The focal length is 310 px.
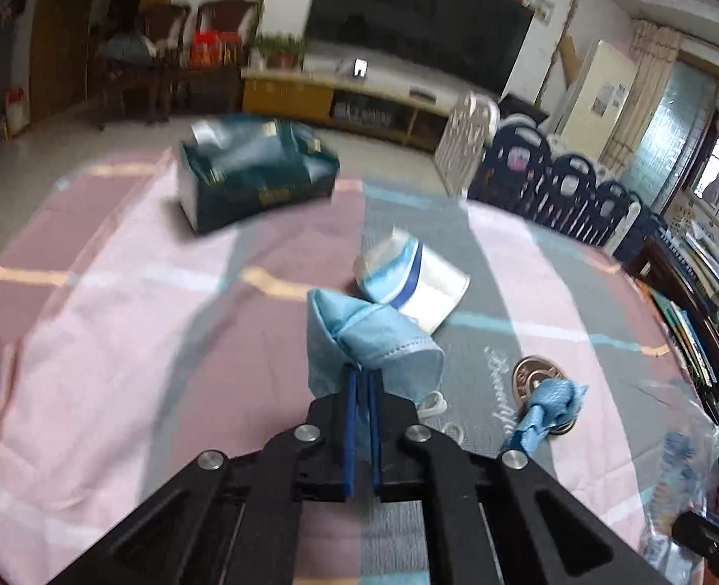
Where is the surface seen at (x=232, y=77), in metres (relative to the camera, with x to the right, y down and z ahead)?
(-0.854, -1.447, 1.591)

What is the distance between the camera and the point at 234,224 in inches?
10.56

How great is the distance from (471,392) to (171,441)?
205mm

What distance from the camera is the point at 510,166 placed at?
1330mm

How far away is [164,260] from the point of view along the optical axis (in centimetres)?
22.4

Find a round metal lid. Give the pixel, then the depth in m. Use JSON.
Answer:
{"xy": [537, 375], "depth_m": 0.240}

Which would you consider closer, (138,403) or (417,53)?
(138,403)

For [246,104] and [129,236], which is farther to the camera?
[246,104]

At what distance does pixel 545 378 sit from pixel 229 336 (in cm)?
26.6

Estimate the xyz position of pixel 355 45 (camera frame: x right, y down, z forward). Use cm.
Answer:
(-2.9, -189.0, 181.9)

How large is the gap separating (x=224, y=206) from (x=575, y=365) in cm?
37.7

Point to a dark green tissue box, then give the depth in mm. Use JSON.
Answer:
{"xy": [257, 168], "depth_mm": 258}

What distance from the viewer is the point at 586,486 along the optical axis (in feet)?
0.537

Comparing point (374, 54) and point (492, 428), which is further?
point (374, 54)

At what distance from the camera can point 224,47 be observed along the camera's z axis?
1466 mm

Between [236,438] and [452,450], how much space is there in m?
0.132

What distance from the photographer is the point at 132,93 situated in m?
1.685

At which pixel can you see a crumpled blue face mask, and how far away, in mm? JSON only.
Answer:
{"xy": [373, 340], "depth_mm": 114}

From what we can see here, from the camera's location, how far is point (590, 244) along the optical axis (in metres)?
1.598

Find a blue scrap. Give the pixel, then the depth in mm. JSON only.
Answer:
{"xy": [550, 406], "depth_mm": 185}

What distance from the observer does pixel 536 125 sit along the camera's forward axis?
2111mm
